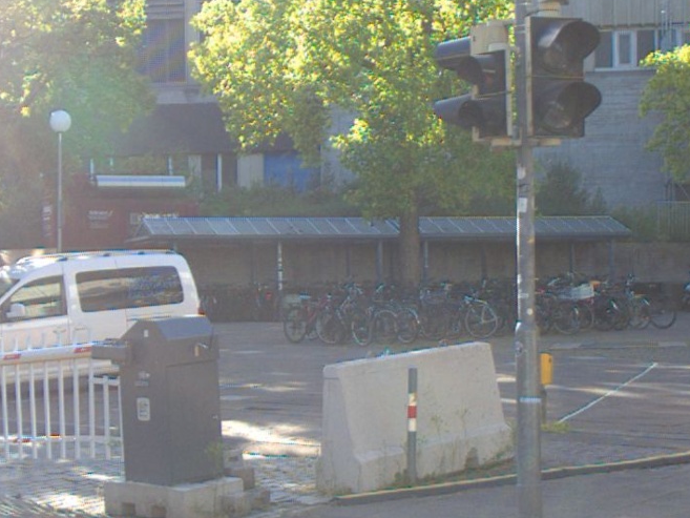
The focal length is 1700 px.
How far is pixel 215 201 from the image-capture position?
58077mm

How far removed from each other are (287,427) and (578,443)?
3.69 m

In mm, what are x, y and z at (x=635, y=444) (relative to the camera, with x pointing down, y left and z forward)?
(1588, -2608, 15249)

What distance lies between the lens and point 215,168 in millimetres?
58963

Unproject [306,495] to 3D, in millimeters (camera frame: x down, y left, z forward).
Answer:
(1791, 311, 13438)

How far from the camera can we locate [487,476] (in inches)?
531

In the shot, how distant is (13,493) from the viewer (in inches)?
573

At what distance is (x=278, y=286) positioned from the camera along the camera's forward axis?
166ft

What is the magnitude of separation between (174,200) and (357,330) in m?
19.2

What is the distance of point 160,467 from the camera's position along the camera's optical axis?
42.2 feet

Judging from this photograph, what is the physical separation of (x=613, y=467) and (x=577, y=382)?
27.8 ft

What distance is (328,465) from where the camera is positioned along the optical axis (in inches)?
532

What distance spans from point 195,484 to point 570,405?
7421 mm

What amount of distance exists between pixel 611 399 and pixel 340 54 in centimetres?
1837

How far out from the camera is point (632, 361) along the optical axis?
2563 centimetres

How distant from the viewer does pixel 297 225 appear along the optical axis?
159 feet

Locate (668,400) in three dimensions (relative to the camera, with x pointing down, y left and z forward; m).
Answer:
(1.52, -3.65, 19.20)
